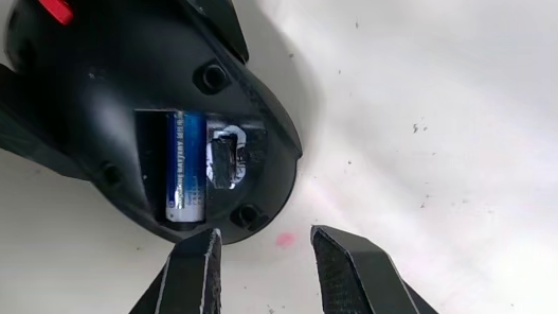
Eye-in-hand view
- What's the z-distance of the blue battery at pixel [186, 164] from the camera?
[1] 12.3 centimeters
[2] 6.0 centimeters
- [1] 12.3 centimeters
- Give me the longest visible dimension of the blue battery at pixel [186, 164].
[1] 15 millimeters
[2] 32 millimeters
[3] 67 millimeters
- [2] 32 millimeters
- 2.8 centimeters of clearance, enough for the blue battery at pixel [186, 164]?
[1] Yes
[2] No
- [1] Yes
